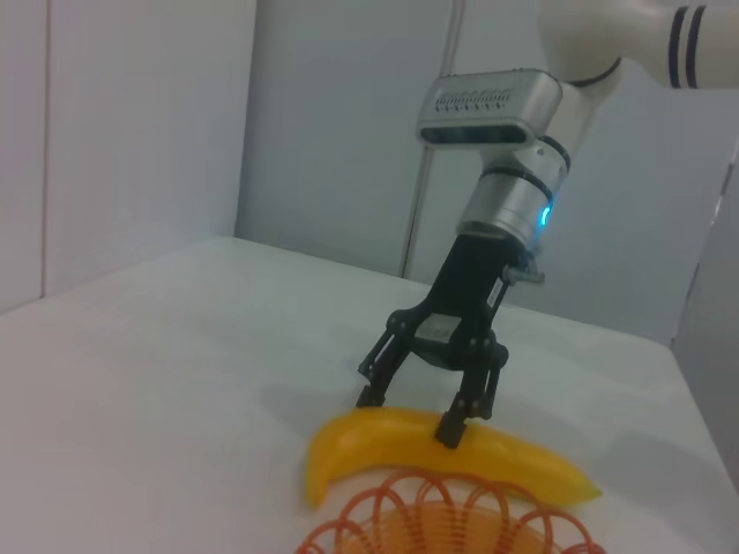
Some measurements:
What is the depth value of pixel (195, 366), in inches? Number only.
23.0
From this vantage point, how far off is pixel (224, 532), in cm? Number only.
39.5
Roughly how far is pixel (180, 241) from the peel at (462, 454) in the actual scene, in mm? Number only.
524
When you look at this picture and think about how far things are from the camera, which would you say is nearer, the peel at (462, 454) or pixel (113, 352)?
peel at (462, 454)
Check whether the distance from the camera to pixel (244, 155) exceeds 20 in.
Yes
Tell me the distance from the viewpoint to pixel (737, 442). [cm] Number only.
93.1
